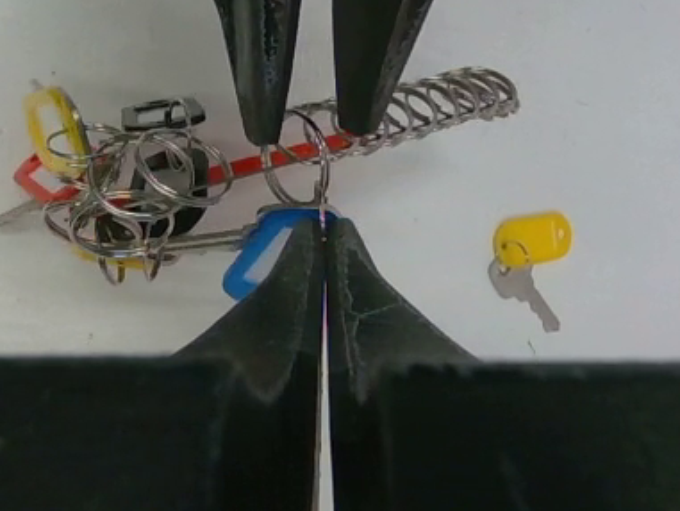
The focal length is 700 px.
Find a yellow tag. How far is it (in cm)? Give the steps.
Location: (527, 240)
Endpoints: (528, 216), (537, 264)
Size in the image = sqrt((537 - 528)**2 + (264 - 216)**2) = 49 px
Physical size ~ 2.2 cm
Depth = focal length * physical size / size in the image = 700 * 2.2 / 49 = 31.4 cm
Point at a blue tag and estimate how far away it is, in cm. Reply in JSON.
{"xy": [261, 249], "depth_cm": 15.6}
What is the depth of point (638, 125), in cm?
36.7
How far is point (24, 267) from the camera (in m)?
0.22
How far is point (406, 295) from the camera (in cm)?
29.2
